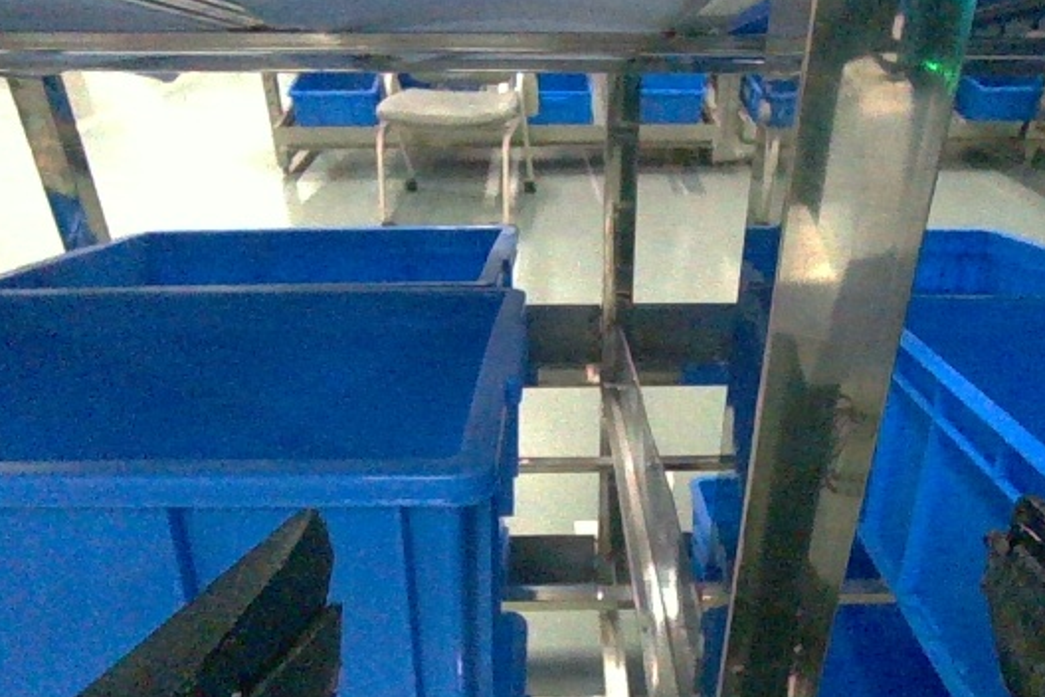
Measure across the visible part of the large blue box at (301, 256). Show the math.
Real size: about 47.6 cm
Edges: (52, 258), (513, 256)
Size in pixels = sqrt((513 - 52)^2 + (258 - 256)^2) = 461 px
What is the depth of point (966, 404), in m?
0.425
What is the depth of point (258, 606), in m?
0.080
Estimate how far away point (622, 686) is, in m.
1.127
